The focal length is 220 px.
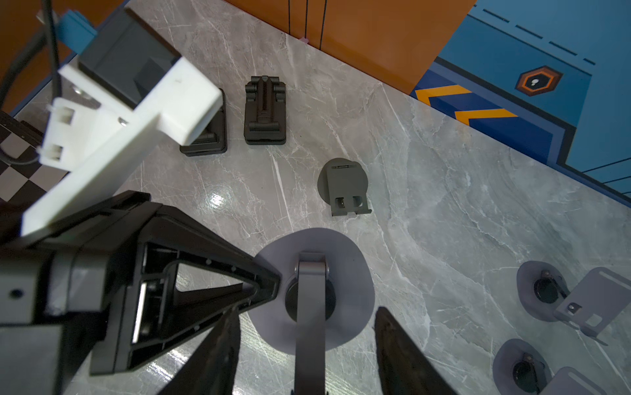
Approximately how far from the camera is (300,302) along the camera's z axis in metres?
0.126

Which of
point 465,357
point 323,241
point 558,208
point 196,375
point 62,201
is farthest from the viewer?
point 558,208

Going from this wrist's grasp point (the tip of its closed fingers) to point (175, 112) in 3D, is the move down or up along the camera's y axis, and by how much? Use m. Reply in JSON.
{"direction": "up", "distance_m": 0.085}

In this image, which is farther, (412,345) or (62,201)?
(62,201)

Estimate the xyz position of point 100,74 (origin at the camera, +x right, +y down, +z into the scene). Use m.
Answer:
(-0.089, -0.047, 0.094)

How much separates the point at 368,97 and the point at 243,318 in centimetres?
41.1

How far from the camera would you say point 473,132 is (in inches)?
16.51

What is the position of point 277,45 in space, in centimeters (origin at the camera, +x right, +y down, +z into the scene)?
(-6.1, -27.1, 43.8)

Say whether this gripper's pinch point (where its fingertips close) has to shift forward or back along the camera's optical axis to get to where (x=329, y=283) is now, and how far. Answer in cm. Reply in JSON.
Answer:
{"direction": "forward", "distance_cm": 5.0}

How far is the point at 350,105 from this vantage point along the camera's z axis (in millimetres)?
416

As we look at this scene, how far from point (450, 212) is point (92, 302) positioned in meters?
0.438

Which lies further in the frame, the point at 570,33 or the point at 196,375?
the point at 570,33

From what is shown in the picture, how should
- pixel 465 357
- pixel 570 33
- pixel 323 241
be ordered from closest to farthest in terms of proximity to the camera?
pixel 323 241
pixel 570 33
pixel 465 357

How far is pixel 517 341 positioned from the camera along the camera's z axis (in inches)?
13.16

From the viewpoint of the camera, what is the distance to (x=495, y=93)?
0.362 meters

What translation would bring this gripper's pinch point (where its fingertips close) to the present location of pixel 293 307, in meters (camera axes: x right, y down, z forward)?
(-0.011, 0.021, 0.054)

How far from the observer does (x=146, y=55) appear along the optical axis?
9.8 cm

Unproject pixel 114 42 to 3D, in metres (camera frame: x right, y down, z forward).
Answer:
(-0.084, -0.060, 0.095)

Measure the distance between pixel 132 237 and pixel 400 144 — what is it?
405 mm

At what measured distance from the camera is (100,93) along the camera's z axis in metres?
0.099

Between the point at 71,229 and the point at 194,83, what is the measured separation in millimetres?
75

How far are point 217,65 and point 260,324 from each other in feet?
1.410

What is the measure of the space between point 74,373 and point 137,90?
109mm

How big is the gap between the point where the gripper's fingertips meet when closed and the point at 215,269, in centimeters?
6.2

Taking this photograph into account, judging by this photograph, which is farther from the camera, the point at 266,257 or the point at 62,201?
the point at 266,257

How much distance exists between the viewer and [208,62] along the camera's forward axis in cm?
41.9

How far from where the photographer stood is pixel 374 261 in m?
0.350
